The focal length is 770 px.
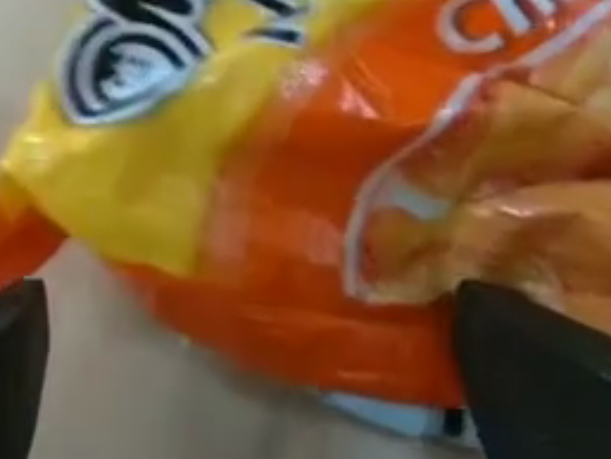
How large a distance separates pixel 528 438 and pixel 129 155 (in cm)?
5.8

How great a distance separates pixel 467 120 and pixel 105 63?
47 mm

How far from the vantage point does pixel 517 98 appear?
100 millimetres

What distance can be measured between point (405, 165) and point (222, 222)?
0.081 feet

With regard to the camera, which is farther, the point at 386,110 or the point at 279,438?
the point at 279,438

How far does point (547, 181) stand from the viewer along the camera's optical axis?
106mm

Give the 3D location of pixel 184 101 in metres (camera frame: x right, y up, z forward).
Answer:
(-0.016, 0.016, 0.097)

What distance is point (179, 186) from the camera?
100 millimetres

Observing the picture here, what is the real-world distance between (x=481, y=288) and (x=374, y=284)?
0.045 ft

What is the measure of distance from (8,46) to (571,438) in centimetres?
11.5

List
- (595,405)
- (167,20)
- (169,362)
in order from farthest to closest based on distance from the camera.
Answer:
(169,362)
(167,20)
(595,405)

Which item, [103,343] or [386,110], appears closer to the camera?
[386,110]

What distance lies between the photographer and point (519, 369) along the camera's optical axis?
0.310 feet

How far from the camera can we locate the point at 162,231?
0.335 feet

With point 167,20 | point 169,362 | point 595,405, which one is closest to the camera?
point 595,405

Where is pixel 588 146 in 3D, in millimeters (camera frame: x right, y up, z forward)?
(35, 11, 103)

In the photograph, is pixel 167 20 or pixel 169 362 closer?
pixel 167 20

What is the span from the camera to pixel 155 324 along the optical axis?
0.411ft

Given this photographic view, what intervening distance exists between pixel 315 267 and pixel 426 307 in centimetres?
1.7

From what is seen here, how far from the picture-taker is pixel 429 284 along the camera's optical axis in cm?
10.9

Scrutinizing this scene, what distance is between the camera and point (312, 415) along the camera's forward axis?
0.12 meters

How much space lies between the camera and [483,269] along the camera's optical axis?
10.8 cm

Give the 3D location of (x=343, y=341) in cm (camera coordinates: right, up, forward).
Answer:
(0.5, -1.5, 11.0)
